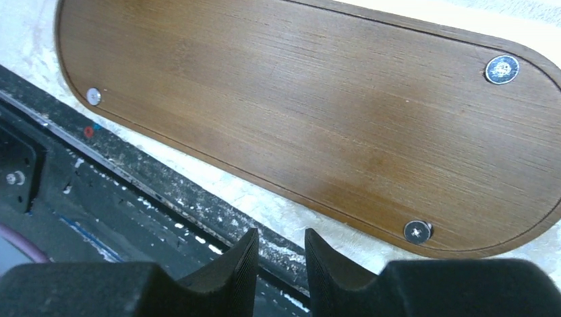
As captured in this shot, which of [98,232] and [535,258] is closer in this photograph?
[535,258]

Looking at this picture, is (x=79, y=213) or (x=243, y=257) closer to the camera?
(x=243, y=257)

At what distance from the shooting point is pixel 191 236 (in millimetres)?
220

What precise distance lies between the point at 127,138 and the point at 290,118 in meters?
0.146

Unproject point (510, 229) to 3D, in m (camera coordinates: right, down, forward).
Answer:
(0.099, 0.031, 0.122)

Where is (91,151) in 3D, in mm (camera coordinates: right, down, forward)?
(-165, -6, 257)

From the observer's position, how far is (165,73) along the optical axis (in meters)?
0.179

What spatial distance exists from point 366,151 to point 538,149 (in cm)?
6.8

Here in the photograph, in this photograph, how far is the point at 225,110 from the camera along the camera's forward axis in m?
0.167

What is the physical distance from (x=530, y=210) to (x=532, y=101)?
4.5 cm

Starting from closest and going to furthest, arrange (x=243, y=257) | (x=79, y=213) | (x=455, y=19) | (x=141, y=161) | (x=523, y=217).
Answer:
(x=243, y=257)
(x=523, y=217)
(x=455, y=19)
(x=141, y=161)
(x=79, y=213)

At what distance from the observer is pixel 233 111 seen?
16.6 centimetres

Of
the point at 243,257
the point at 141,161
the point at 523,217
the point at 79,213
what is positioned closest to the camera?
the point at 243,257

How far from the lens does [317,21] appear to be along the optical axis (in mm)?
141

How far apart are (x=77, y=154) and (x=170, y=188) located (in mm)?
97

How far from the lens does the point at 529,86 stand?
11.3 cm

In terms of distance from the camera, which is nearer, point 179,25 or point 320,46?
point 320,46

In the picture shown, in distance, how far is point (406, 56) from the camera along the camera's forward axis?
12.9 cm

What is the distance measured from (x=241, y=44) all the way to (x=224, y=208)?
0.113 metres

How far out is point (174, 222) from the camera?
0.736 feet

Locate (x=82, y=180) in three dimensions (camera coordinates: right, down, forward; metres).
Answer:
(-0.171, 0.019, 0.254)

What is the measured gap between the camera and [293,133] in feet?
0.506

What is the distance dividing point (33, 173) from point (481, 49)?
1.126 feet
